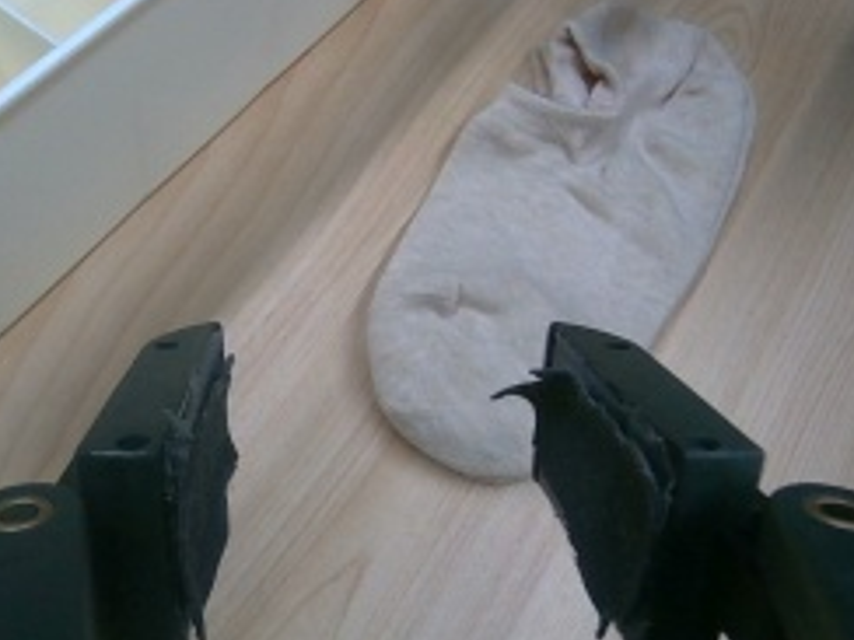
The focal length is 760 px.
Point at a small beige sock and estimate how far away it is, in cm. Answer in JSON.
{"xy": [565, 222], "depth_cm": 24.3}
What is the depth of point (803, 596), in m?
0.064
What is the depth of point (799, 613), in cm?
6.5
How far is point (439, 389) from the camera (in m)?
0.217
